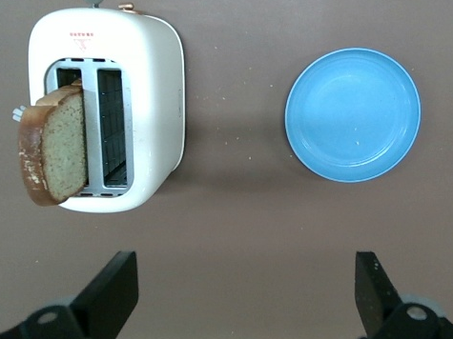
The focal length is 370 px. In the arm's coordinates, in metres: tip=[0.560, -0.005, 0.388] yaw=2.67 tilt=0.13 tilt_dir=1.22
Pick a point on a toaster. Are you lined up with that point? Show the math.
Toaster: pixel (125, 52)
Going straight down, the gripper lands at: (259, 104)
Error right in the picture ≈ -0.134 m
Error up in the picture ≈ 0.086 m
Picture right, in the arm's axes = (cos(yaw), sin(yaw)) = (cos(2.67), sin(2.67)) = (-0.891, 0.454)
Picture up, in the arm's axes = (-sin(yaw), cos(yaw)) = (-0.454, -0.891)
Move = error right · picture right + error up · picture up = -0.134 · (-0.891, 0.454) + 0.086 · (-0.454, -0.891) = (0.080, -0.137) m
Goal = tip + move = (0.560, -0.005) + (0.080, -0.137) = (0.640, -0.142) m
Length of the move = √(0.080² + (-0.137)²) = 0.159 m
Lined up (within 0.02 m)? 0.159 ≥ 0.02, so no
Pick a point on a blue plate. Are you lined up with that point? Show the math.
Blue plate: pixel (354, 103)
Going straight down, the gripper lands at: (259, 104)
Error right in the picture ≈ 0.140 m
Error up in the picture ≈ 0.001 m
Picture right, in the arm's axes = (cos(yaw), sin(yaw)) = (cos(2.67), sin(2.67)) = (-0.891, 0.454)
Picture up, in the arm's axes = (-sin(yaw), cos(yaw)) = (-0.454, -0.891)
Move = error right · picture right + error up · picture up = 0.140 · (-0.891, 0.454) + 0.001 · (-0.454, -0.891) = (-0.125, 0.063) m
Goal = tip + move = (0.560, -0.005) + (-0.125, 0.063) = (0.435, 0.058) m
Length of the move = √((-0.125)² + 0.063²) = 0.140 m
Lined up (within 0.02 m)? 0.140 ≥ 0.02, so no
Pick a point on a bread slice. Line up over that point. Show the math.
Bread slice: pixel (52, 127)
Going straight down, the gripper lands at: (259, 104)
Error right in the picture ≈ -0.184 m
Error up in the picture ≈ 0.023 m, after correcting for the viewing angle (in raw pixels, the point is below the landing spot)
Picture right, in the arm's axes = (cos(yaw), sin(yaw)) = (cos(2.67), sin(2.67)) = (-0.891, 0.454)
Picture up, in the arm's axes = (-sin(yaw), cos(yaw)) = (-0.454, -0.891)
Move = error right · picture right + error up · picture up = -0.184 · (-0.891, 0.454) + 0.023 · (-0.454, -0.891) = (0.154, -0.104) m
Goal = tip + move = (0.560, -0.005) + (0.154, -0.104) = (0.714, -0.109) m
Length of the move = √(0.154² + (-0.104)²) = 0.186 m
Lined up before the move (within 0.02 m)? 0.186 ≥ 0.02, so no
